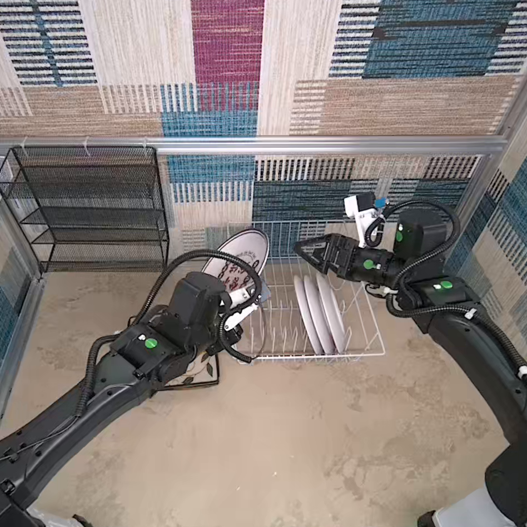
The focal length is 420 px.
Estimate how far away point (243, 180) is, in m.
1.07
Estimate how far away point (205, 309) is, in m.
0.56
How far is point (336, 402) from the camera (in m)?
0.95
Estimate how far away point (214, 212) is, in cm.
114.1
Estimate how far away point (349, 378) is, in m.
0.99
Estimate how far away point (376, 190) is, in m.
1.09
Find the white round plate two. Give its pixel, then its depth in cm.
(309, 324), 89.7 cm
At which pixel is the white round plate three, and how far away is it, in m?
(316, 306), 0.920 m
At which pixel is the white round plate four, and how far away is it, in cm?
(329, 302), 93.2 cm
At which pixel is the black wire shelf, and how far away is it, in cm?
(89, 209), 112.1 cm
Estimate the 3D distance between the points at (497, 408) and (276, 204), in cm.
76.3
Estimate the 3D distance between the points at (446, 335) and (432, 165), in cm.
65.4
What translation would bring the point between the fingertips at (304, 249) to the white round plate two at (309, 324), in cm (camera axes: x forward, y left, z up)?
13.8, -3.6, -14.2
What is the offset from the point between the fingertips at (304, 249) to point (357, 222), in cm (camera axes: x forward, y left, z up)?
-7.0, -7.2, 3.5
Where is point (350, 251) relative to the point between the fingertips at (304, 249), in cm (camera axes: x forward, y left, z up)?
-9.5, -5.3, -1.6
